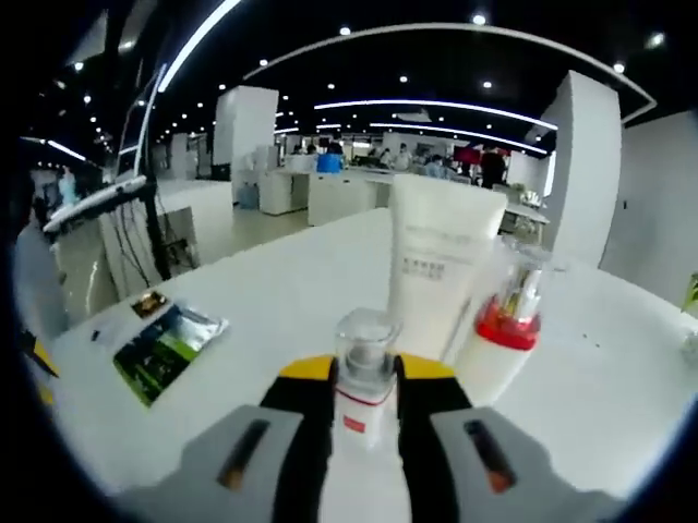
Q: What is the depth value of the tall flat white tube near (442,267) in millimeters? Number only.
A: 112
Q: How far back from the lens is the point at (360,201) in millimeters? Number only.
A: 2696
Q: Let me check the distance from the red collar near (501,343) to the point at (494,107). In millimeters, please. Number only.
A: 5018
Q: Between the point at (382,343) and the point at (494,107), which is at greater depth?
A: point at (494,107)
